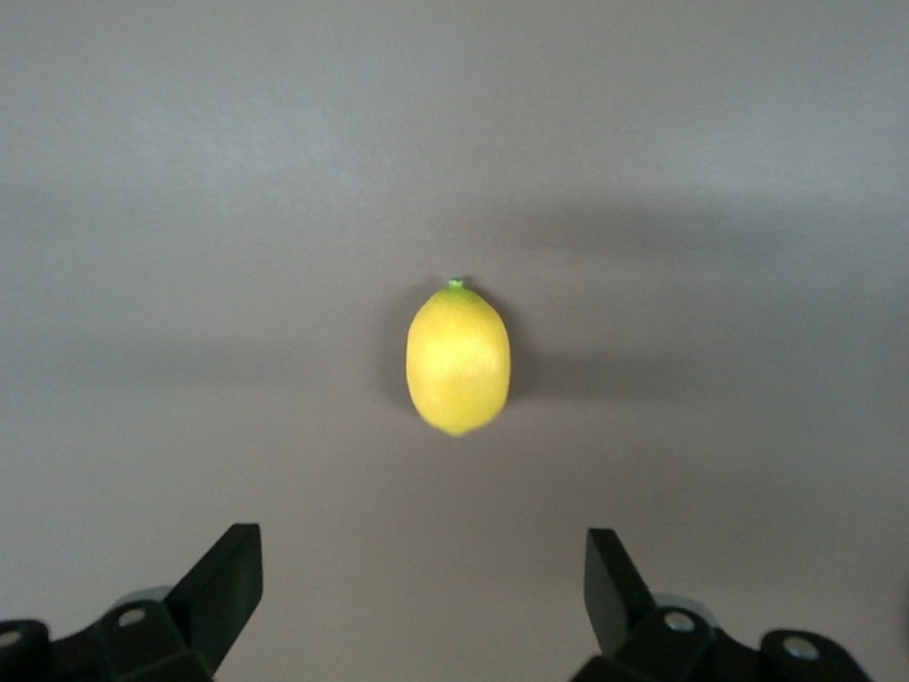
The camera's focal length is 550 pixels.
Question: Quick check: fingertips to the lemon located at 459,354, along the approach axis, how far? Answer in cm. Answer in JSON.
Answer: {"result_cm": 15.0}

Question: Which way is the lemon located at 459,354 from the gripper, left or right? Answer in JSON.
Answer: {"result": "right"}

